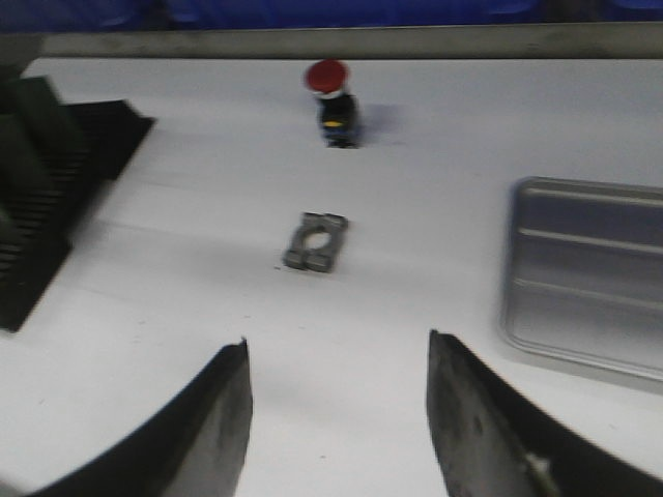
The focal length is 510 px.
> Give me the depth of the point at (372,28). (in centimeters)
Maybe 53.1 centimeters.
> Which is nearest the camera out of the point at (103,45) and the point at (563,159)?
The point at (563,159) is in front.
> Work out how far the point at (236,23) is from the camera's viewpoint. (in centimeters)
The point at (236,23) sits about 58.9 centimeters away.
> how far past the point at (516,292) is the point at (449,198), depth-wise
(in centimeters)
That's about 6.3 centimeters.
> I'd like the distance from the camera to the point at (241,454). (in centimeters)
10.5 centimeters.
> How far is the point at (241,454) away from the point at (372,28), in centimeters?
About 50.4 centimeters apart.
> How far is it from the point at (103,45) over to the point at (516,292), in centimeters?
Just about 60.1 centimeters.
